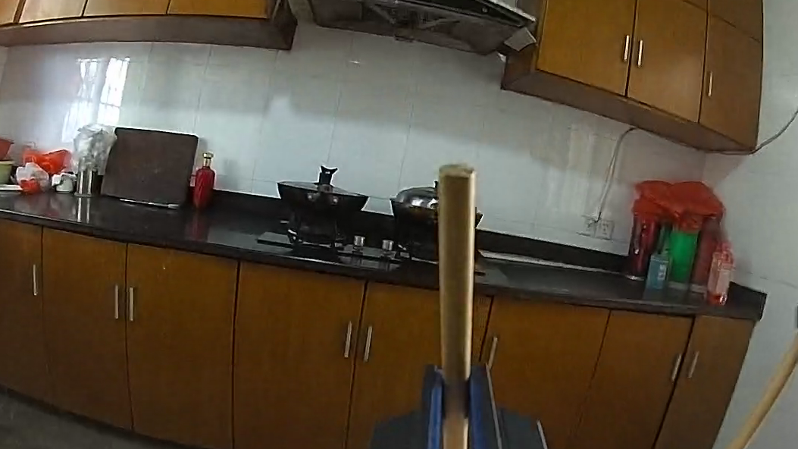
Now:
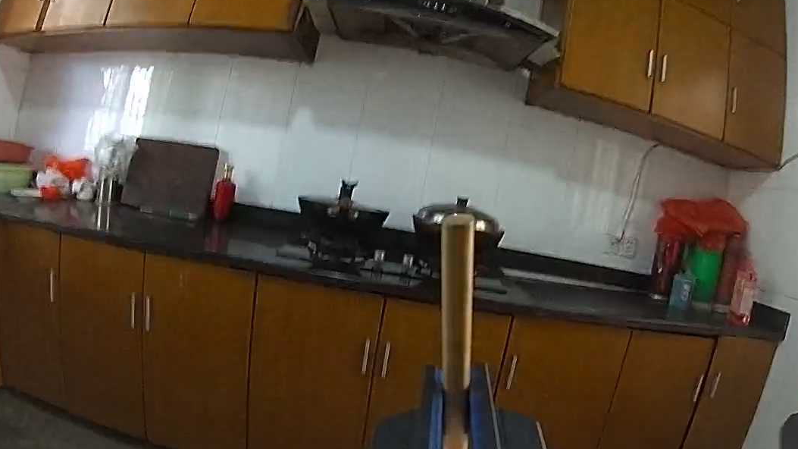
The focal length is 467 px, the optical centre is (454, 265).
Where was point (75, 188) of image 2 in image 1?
[55, 181]
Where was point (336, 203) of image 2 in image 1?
[315, 189]
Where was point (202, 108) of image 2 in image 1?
[180, 97]
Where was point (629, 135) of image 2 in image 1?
[605, 118]
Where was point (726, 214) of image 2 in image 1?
[702, 196]
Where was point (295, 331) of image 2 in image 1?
[277, 317]
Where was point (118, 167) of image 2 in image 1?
[97, 158]
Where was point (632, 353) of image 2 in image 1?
[610, 333]
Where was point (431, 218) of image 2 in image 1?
[410, 202]
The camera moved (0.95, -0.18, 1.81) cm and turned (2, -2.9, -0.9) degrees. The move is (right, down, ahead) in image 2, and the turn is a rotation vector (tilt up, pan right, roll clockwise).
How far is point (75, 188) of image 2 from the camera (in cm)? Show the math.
In image 1: (55, 181)
Lens distortion: too large to triangulate
Estimated depth ~ 150.1 cm
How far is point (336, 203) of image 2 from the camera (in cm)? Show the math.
In image 1: (315, 189)
Lens distortion: small
With the camera's turn undone = (315, 189) rotated by (-2, 2.9, 0.9) degrees = (342, 205)
Disparity in x = 342 - 336 = 6 px, too small to triangulate
Estimated depth ~ 137.3 cm
